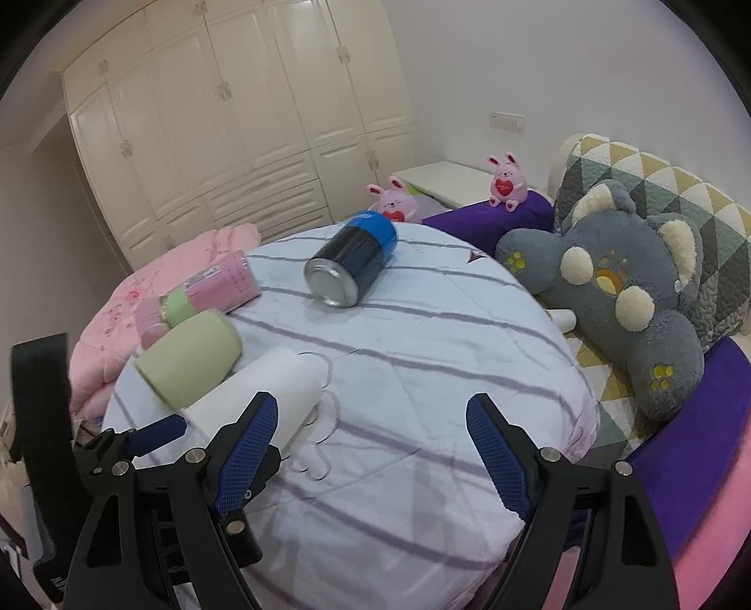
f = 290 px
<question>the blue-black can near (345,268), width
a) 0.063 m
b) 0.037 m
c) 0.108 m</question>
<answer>a) 0.063 m</answer>
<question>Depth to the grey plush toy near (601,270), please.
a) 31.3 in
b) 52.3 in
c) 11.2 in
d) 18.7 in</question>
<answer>d) 18.7 in</answer>
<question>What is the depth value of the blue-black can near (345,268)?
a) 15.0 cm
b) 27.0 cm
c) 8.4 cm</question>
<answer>b) 27.0 cm</answer>
